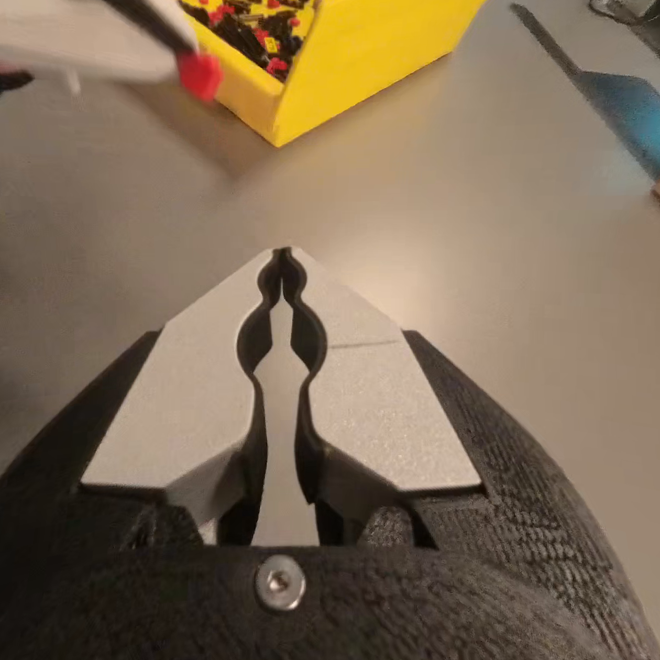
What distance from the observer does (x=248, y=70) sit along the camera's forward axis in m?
0.239

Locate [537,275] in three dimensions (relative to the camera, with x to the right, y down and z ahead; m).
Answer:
(0.137, -0.039, 0.299)

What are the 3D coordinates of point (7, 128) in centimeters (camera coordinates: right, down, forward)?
(-20.4, -12.8, 23.4)

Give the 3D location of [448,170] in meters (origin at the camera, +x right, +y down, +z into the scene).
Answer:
(0.090, -0.126, 0.328)

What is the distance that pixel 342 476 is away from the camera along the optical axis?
0.236ft

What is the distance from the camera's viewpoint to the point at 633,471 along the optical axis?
24.7cm

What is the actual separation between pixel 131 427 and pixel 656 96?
0.629 m

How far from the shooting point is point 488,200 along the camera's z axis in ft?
1.061

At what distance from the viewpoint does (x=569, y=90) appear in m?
0.441

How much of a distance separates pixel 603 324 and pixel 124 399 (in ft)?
0.993

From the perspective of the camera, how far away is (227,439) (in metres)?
0.072

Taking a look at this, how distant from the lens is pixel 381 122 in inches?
13.22

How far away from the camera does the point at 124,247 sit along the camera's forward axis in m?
0.221

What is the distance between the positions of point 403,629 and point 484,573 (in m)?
0.012

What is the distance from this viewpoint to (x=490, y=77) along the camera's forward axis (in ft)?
1.358
